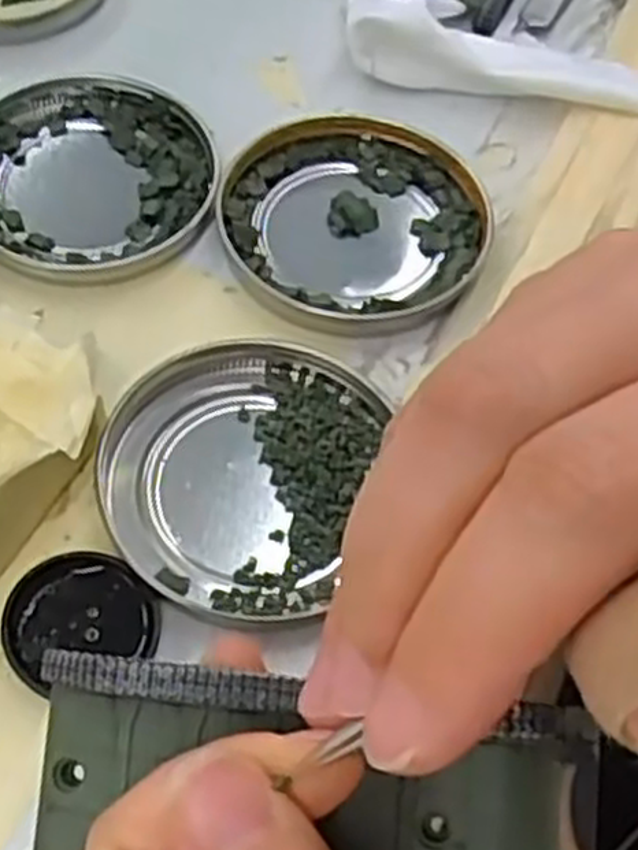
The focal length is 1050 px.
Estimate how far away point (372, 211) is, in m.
0.31
